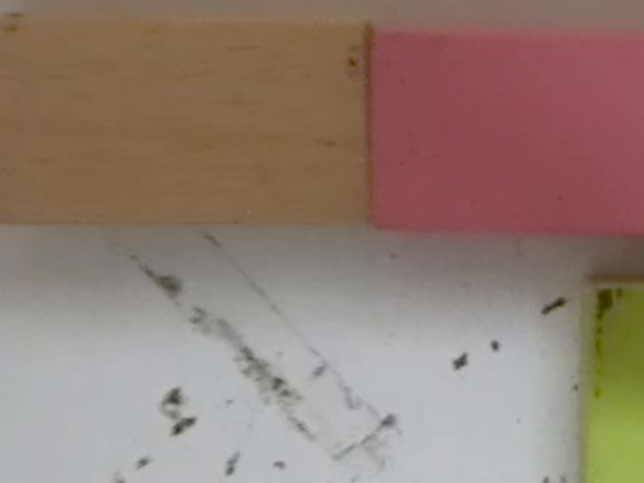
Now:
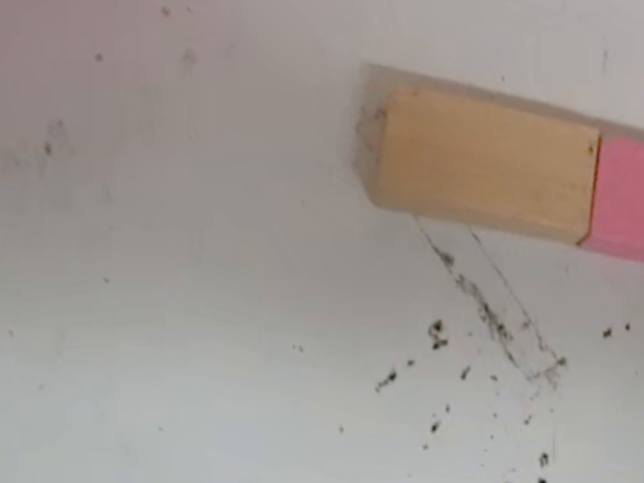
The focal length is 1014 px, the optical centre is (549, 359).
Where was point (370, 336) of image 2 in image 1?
[72, 432]
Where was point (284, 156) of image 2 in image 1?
out of view
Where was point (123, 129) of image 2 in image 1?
out of view
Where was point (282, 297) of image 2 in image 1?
out of view
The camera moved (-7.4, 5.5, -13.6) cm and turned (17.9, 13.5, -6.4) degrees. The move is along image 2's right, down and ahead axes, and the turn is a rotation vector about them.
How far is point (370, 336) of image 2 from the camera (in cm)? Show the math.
In image 1: (72, 432)
Lens distortion: small
With the camera's turn undone = (72, 432) rotated by (-17.9, -13.5, 6.4) degrees = (-344, 727)
Disparity in x = -344 − 370 = -714 px
Pixels from centre = -344 − 549 = -893 px
Depth = (focal length × move right − pixels from centre × move ahead) / disparity = (1014 × (-7.4) − (-893) × (-13.6)) / (-714) = (-7503.6 − 12144.8) / (-714) = -19648.4 / (-714) = 27.5 cm
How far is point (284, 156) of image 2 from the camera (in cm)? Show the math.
In image 1: out of view, so can't triangulate
Depth ≈ 27.6 cm
